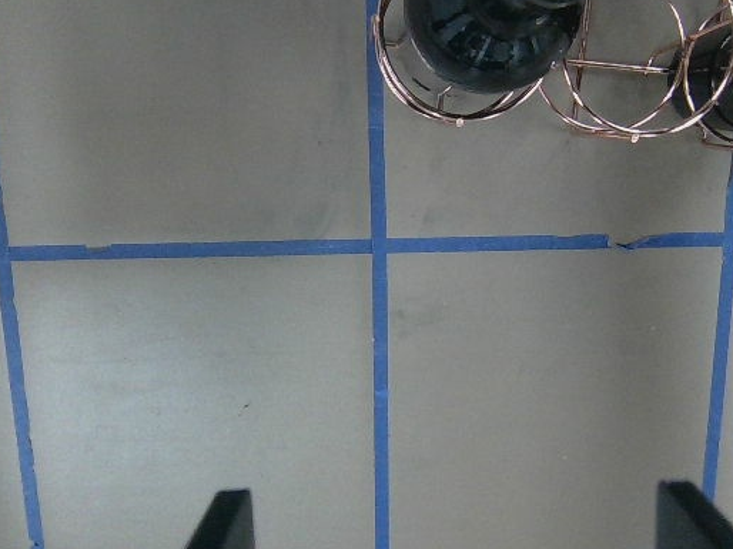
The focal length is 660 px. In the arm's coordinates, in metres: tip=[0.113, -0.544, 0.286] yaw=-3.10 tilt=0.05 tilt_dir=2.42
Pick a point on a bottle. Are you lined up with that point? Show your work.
Bottle: at (514, 30)
Spot straight below the gripper: (406, 289)
Error right in the picture ≈ 0.034 m
Error up in the picture ≈ 0.129 m
Picture right, in the arm's axes = (cos(yaw), sin(yaw)) = (cos(-3.10), sin(-3.10)) = (-0.999, -0.042)
Picture up, in the arm's axes = (-sin(yaw), cos(yaw)) = (0.042, -0.999)
Move = error right × picture right + error up × picture up = 0.034 × (-0.999, -0.042) + 0.129 × (0.042, -0.999) = (-0.029, -0.130) m
Goal = tip + move = (0.113, -0.544) + (-0.029, -0.130) = (0.084, -0.674) m
Length of the move = √((-0.029)² + (-0.130)²) = 0.133 m
Lined up (within 0.02 m)? 0.133 ≥ 0.02, so no
